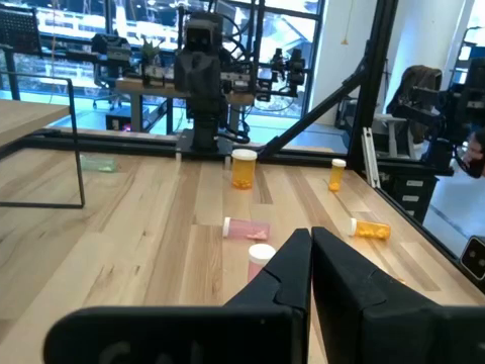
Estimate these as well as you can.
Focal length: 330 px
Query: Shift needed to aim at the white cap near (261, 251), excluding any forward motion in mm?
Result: left by 29 millimeters / down by 116 millimeters
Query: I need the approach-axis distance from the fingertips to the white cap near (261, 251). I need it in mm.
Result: 184 millimeters
